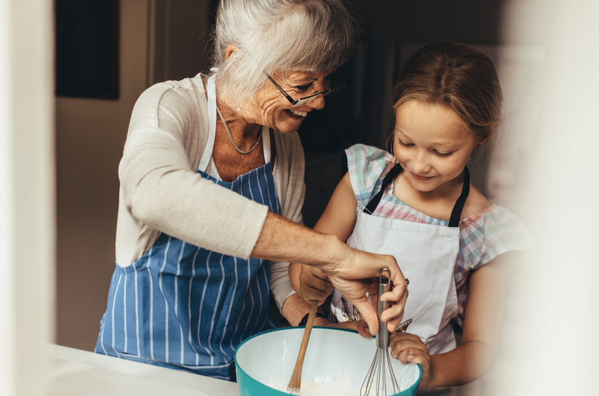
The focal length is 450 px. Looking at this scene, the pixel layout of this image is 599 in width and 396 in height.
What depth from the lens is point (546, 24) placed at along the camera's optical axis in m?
0.44

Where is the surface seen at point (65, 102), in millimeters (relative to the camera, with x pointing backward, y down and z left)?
(-2059, -438, 1075)

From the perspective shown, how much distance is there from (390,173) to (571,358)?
704 millimetres

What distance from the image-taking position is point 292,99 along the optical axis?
0.93 m

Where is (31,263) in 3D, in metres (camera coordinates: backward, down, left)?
(-0.43, 0.06, 0.26)

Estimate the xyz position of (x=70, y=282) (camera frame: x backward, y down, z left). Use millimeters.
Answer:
(-2098, 395, 1071)

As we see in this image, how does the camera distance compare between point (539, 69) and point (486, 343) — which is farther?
point (486, 343)

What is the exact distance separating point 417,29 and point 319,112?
484 mm

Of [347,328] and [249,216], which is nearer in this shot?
[249,216]

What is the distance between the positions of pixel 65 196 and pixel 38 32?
190 centimetres

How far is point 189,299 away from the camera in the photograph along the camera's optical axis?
3.34ft

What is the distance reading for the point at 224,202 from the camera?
597 mm

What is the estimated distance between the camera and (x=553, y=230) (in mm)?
407

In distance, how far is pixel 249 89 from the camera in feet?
3.14

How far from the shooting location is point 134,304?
100 centimetres

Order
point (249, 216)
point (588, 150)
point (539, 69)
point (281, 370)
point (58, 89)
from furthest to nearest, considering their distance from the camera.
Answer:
point (58, 89), point (281, 370), point (249, 216), point (539, 69), point (588, 150)

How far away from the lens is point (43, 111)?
17.1 inches

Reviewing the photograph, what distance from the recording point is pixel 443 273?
0.98m

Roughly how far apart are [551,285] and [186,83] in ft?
2.74

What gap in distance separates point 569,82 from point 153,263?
831mm

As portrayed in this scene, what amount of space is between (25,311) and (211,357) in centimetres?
68

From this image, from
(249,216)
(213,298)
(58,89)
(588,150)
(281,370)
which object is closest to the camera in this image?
(588,150)
